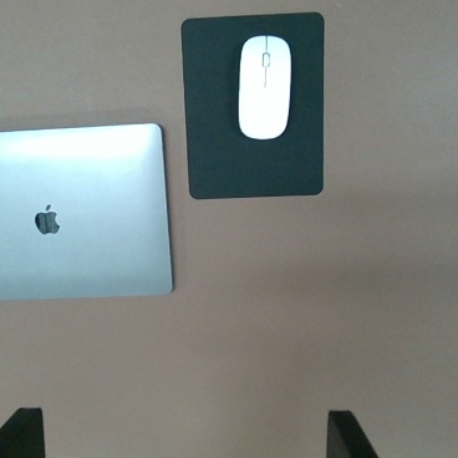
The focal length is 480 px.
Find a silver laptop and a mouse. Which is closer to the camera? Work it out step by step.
Silver laptop: pixel (52, 213), depth ≈ 60.2 cm
Mouse: pixel (265, 64), depth ≈ 54.2 cm
Comparison: 54.2 < 60.2
Answer: mouse
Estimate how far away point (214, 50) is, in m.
0.559
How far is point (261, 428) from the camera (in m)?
0.671
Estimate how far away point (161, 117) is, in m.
0.579
